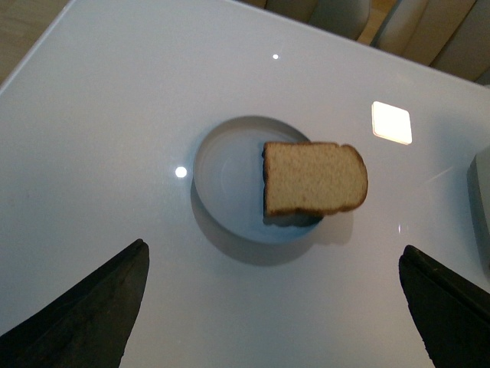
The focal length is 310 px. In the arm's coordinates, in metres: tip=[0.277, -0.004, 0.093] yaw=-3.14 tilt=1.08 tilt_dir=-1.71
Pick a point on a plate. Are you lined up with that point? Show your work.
Plate: at (226, 176)
Spot straight below the gripper: (185, 332)
Offset right in the picture ≈ 0.033 m
Offset up in the picture ≈ 0.192 m
Picture right, in the arm's axes = (cos(yaw), sin(yaw)) = (cos(-3.14), sin(-3.14)) = (-1.000, -0.002)
Picture up, in the arm's axes = (-sin(yaw), cos(yaw)) = (0.002, -1.000)
Move = offset right * picture right + offset up * picture up = 0.033 * (-1.000, -0.002) + 0.192 * (0.002, -1.000) = (-0.033, -0.192) m
Goal = tip + move = (0.277, -0.004) + (-0.033, -0.192) = (0.244, -0.196) m
Length of the move = sqrt((-0.033)^2 + (-0.192)^2) = 0.195 m
Lined up (within 0.02 m)? 0.195 >= 0.02, so no
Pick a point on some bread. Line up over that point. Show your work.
Bread: at (314, 178)
Spot straight below the gripper: (185, 332)
Offset right in the picture ≈ 0.145 m
Offset up in the picture ≈ 0.188 m
Picture right, in the arm's axes = (cos(yaw), sin(yaw)) = (cos(-3.14), sin(-3.14)) = (-1.000, -0.002)
Picture up, in the arm's axes = (-sin(yaw), cos(yaw)) = (0.002, -1.000)
Move = offset right * picture right + offset up * picture up = 0.145 * (-1.000, -0.002) + 0.188 * (0.002, -1.000) = (-0.145, -0.188) m
Goal = tip + move = (0.277, -0.004) + (-0.145, -0.188) = (0.132, -0.192) m
Length of the move = sqrt((-0.145)^2 + (-0.188)^2) = 0.237 m
Already lined up (within 0.02 m)? 0.237 >= 0.02, so no
